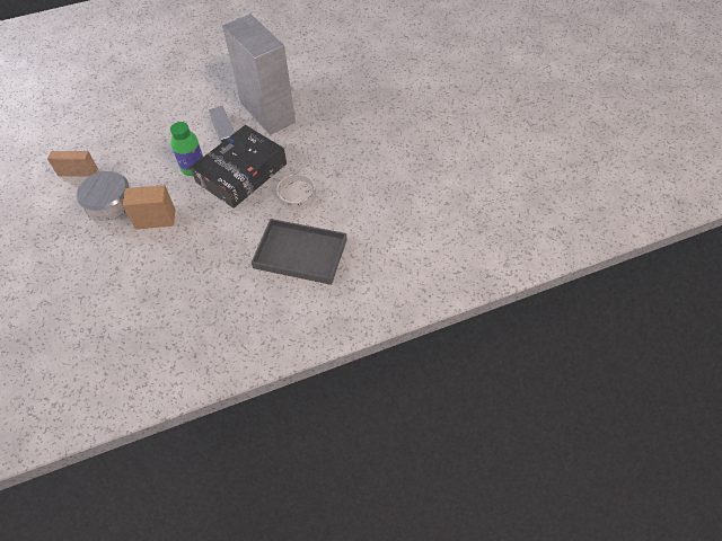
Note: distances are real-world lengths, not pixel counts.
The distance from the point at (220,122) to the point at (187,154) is 11 cm.
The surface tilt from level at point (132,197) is 0°.
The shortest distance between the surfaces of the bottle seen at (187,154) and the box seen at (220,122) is 4 cm.
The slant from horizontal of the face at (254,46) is 1°.
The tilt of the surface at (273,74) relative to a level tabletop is 90°.
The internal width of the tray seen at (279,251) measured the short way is 8 cm.
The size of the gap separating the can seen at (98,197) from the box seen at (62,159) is 3 cm.
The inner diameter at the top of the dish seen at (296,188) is 6 cm.
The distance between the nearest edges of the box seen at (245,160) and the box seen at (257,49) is 3 cm.
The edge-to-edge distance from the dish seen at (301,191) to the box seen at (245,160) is 3 cm.
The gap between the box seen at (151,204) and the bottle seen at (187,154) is 8 cm.
